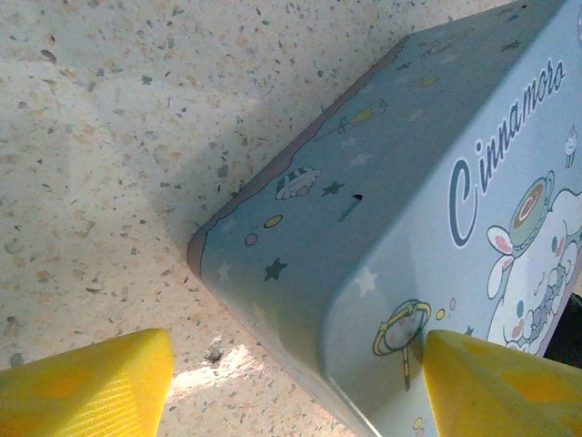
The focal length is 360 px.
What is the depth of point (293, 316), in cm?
7.5
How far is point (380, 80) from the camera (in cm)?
15.1
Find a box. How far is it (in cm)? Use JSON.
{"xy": [421, 211], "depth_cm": 8.4}
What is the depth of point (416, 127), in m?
0.10
